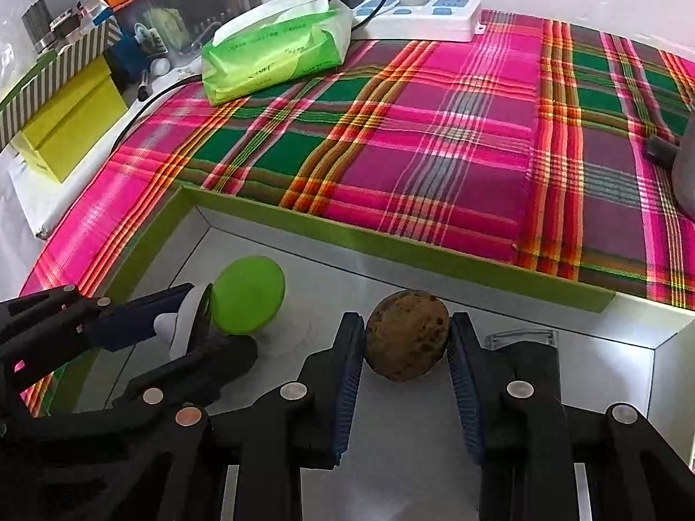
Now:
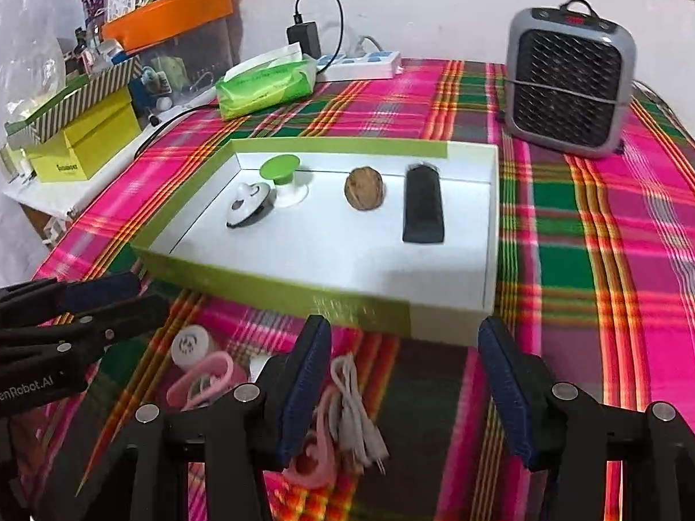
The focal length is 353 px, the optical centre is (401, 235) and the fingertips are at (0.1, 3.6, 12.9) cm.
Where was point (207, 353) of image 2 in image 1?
out of view
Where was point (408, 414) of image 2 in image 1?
out of view
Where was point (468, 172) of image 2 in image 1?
[627, 334]
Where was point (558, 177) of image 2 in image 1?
out of view
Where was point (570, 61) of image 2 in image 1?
out of view
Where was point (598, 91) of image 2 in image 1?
out of view
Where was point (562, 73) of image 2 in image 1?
out of view
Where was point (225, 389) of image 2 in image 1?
out of view
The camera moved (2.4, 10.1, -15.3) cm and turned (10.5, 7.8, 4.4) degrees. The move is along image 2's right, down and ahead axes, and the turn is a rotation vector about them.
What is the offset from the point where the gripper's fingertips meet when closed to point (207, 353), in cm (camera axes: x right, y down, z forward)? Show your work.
In image 1: out of view, so can't triangulate
Depth ≈ 15.9 cm
Right of the camera ≈ -10.3 cm
Down from the camera ≈ 6.2 cm
Offset = (right, down, depth) − fingertips = (-10.3, 6.2, 15.9) − (0.1, 3.6, 12.9) = (-10.4, 2.6, 3.0) cm
Would the fingertips close on that exact spot? no
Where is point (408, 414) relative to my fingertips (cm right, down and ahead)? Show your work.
In image 1: out of view, so can't triangulate
Depth ≈ 15.1 cm
Right of the camera ≈ 0.3 cm
Down from the camera ≈ 8.5 cm
Offset = (right, down, depth) − fingertips = (0.3, 8.5, 15.1) − (0.1, 3.6, 12.9) = (0.2, 4.9, 2.2) cm
Would the fingertips close on that exact spot? no
